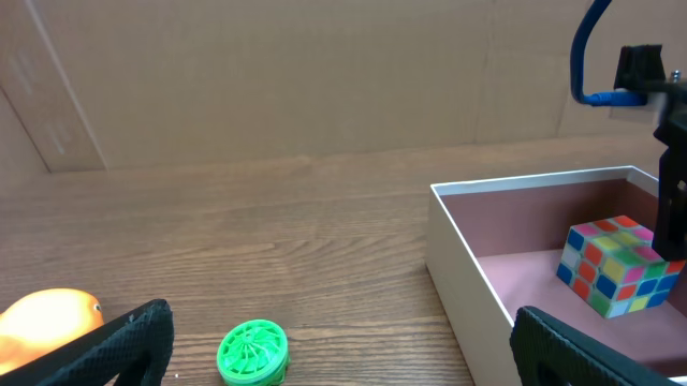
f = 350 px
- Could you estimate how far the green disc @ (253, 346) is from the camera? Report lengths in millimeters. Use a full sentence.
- The green disc @ (253, 346) lies at roughly 251 millimeters from the camera.
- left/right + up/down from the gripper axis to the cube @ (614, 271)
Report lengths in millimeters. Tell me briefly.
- Move 206 millimeters right and 97 millimeters down.
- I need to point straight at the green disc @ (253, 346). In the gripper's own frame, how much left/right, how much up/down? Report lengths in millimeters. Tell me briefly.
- It's 65 millimeters left and 137 millimeters down.
